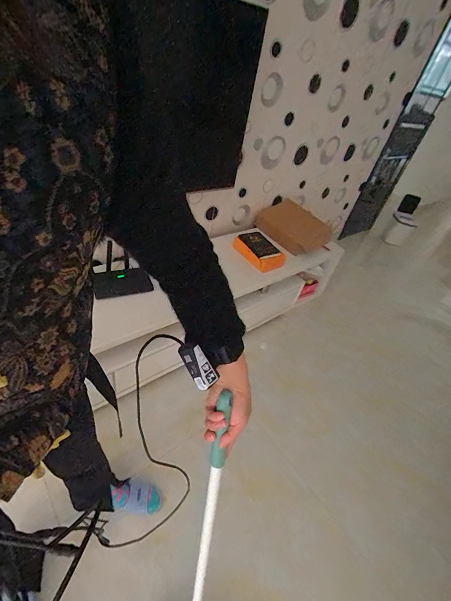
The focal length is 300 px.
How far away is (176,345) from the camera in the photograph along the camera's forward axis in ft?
4.071

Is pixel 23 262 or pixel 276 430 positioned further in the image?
pixel 276 430

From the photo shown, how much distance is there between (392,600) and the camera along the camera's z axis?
101.4cm

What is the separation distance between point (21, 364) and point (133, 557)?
1.072 meters

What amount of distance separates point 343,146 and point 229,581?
6.745 ft

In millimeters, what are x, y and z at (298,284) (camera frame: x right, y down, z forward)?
(410, -88, 1695)

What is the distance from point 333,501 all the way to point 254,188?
1503 mm

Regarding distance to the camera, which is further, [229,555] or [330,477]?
[330,477]

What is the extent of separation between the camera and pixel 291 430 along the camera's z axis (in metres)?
1.393

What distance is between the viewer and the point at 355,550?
3.576ft

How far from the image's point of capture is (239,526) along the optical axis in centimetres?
110.4

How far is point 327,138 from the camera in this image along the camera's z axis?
1.745 metres

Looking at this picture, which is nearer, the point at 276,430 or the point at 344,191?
the point at 276,430

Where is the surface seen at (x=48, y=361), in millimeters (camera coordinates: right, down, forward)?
(-132, 45, 223)

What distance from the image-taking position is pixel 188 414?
1.186 meters

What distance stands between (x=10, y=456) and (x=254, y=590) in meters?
1.181

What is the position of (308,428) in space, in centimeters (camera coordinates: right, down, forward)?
(39.1, 60.2, 141.3)

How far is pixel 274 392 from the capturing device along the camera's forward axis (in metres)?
1.558

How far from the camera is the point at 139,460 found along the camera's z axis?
1.102 metres

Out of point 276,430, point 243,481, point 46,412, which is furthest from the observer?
point 276,430

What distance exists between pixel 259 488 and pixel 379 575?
18.93 inches

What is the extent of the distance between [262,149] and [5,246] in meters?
1.691

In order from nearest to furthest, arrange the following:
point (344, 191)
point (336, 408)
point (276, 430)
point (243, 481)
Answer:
point (243, 481)
point (276, 430)
point (336, 408)
point (344, 191)
